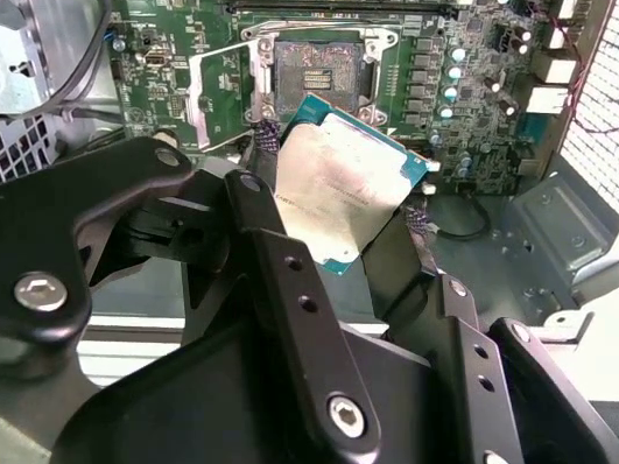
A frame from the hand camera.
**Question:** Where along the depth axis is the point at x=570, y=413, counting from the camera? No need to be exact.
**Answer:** 9 centimetres

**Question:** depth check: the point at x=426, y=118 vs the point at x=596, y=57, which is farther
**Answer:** the point at x=426, y=118

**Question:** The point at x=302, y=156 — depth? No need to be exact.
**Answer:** 14 centimetres

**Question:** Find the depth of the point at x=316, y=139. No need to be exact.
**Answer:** 14 centimetres

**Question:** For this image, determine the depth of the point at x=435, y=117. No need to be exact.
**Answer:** 33 centimetres

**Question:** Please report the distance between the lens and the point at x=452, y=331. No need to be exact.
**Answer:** 10 centimetres

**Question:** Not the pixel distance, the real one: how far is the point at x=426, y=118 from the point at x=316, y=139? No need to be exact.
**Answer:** 22 centimetres

